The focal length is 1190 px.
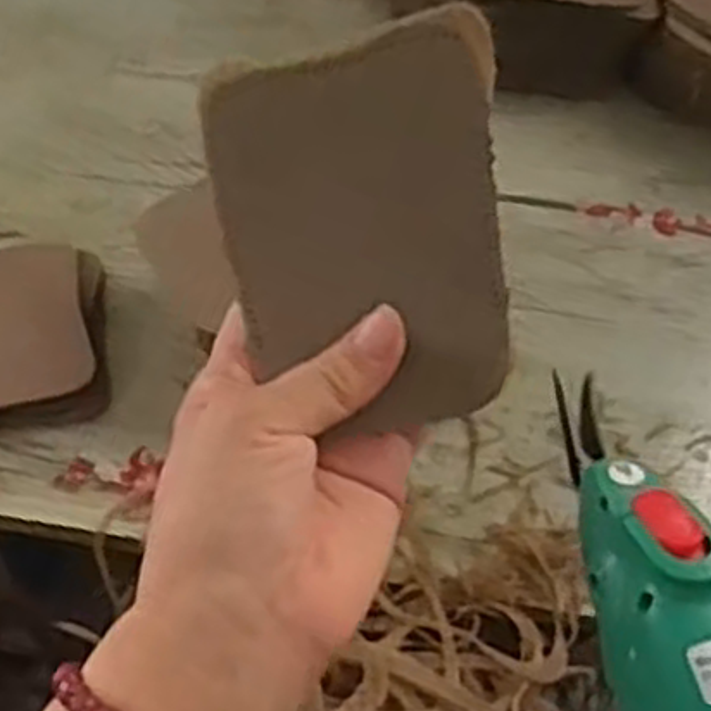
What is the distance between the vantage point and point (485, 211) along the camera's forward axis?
35.0cm

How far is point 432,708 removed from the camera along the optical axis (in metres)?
0.434

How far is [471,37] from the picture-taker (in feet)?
1.184

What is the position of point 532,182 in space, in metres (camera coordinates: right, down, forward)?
(0.090, -0.089, 0.616)

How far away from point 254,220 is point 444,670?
194 mm

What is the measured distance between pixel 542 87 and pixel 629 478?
1.185 feet

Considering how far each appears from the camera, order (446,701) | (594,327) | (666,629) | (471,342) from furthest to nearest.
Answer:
(594,327) > (446,701) > (471,342) > (666,629)

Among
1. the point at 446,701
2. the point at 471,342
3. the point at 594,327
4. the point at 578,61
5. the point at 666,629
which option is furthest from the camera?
the point at 578,61

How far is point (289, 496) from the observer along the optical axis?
330 mm

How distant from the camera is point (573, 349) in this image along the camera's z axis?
56.1cm

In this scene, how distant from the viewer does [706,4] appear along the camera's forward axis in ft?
2.058

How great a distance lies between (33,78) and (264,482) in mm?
397

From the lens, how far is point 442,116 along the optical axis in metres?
0.353

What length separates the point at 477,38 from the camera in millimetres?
361

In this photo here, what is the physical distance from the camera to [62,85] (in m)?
0.641

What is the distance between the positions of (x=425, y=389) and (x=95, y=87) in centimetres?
35.7

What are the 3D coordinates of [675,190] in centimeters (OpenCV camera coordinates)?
(16.5, -8.5, 62.4)

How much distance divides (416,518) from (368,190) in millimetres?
198

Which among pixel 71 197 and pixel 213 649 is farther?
pixel 71 197

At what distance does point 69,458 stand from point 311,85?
9.16 inches

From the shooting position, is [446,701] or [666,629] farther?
[446,701]

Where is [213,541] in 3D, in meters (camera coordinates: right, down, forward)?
(-0.038, 0.050, 0.319)
